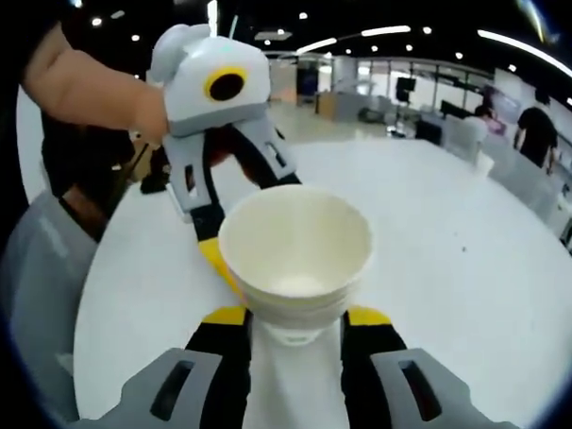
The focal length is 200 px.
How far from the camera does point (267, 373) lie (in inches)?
5.20

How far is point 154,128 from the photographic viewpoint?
137 millimetres

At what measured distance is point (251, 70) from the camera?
0.361ft

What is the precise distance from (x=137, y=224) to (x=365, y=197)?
0.449 m

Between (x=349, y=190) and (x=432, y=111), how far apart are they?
223.55 inches

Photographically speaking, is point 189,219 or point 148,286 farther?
point 148,286

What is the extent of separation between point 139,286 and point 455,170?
89.1 cm

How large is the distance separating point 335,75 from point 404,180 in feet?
20.228

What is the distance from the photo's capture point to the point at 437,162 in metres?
0.554

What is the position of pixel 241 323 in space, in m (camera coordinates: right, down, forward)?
(-0.022, 0.053, 0.085)

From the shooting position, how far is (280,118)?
448.9cm

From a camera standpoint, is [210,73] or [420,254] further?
[420,254]

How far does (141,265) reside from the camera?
0.233m

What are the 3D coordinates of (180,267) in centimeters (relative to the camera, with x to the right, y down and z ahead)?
(-14.1, 7.0, 23.3)

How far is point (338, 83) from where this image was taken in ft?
15.764

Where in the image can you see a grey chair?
(30, 300)

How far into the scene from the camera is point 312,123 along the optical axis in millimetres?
4362

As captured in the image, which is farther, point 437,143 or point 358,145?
point 437,143
